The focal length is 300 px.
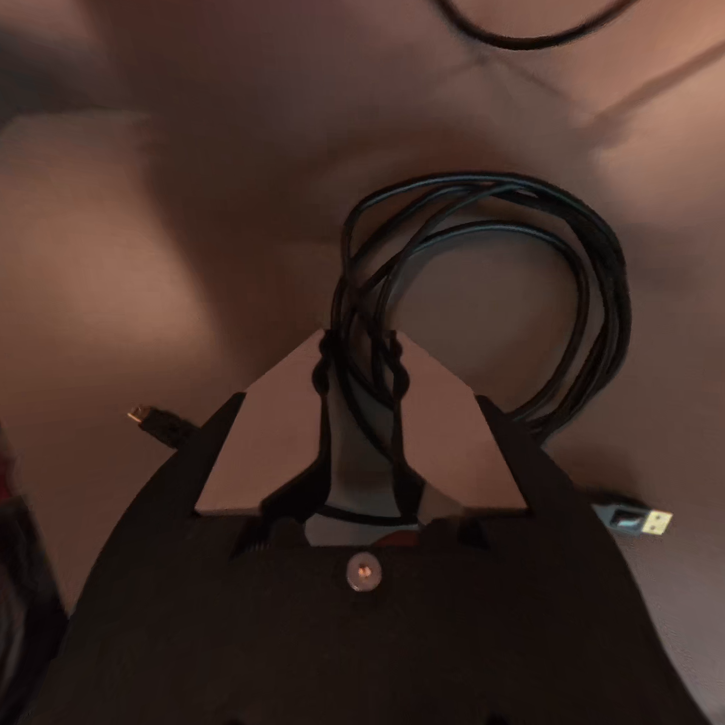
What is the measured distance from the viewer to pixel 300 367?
10.7 centimetres

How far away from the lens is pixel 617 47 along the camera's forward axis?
16.7cm

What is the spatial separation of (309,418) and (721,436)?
0.219 m

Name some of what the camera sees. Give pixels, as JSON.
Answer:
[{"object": "coiled cable", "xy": [510, 274]}]

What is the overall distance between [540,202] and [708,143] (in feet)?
0.359

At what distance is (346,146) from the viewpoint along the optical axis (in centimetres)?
16.0

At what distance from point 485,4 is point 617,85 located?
0.084 m

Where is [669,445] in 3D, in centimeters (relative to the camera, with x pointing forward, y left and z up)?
(15.9, -16.1, -4.3)

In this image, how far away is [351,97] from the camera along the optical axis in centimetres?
16.1

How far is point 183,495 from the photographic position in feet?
0.214

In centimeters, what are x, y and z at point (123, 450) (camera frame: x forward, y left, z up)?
(14.8, 11.6, -4.3)

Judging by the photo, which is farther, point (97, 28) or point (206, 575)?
point (97, 28)

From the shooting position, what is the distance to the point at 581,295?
6.22 inches

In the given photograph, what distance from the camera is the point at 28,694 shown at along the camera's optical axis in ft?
0.733

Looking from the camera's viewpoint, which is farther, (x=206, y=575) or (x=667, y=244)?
(x=667, y=244)

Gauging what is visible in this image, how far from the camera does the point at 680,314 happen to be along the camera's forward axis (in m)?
0.163

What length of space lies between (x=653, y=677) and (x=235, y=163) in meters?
0.214

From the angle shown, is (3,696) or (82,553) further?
(3,696)
